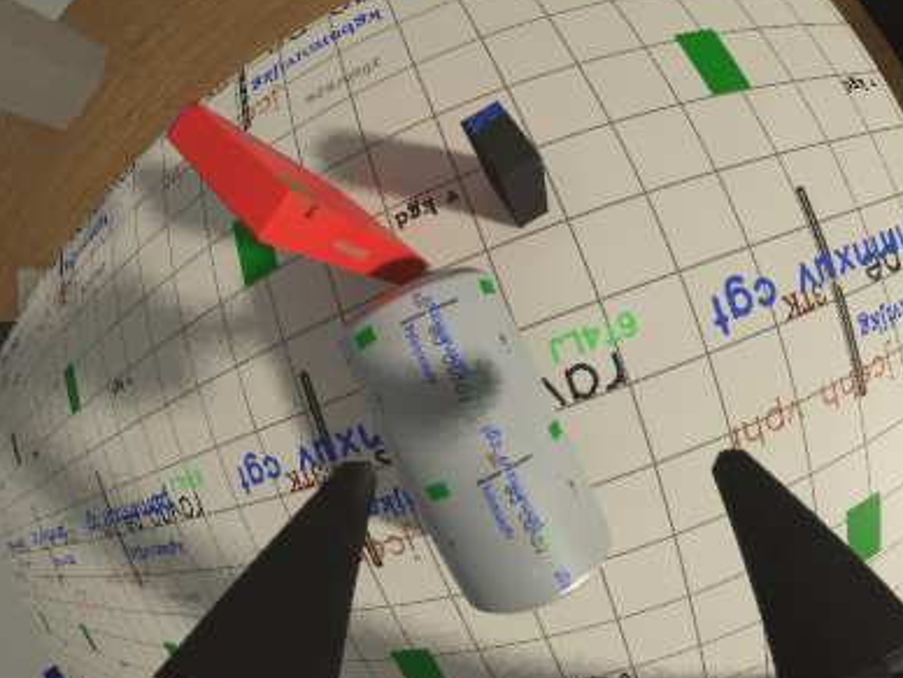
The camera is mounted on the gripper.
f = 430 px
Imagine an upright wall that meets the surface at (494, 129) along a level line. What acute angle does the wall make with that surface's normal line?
About 0°.
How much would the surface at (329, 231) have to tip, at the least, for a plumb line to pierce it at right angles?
About 90°.
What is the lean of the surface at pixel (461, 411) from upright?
About 74°.
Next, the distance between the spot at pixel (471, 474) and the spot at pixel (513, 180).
About 9.7 cm.
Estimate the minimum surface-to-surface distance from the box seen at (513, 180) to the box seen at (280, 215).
About 4.5 cm.
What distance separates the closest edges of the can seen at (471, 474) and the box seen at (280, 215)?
About 1.4 cm.
